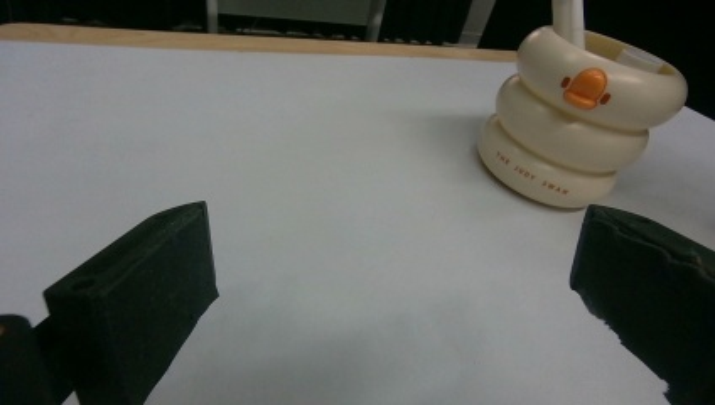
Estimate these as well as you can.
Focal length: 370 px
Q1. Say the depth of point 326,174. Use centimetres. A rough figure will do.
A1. 24

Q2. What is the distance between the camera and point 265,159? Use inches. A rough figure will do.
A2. 9

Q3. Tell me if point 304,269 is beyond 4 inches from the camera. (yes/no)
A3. yes

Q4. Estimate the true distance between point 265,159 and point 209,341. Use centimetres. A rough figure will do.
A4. 12

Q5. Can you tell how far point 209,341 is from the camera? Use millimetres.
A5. 143

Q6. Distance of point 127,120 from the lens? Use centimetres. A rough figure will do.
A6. 23

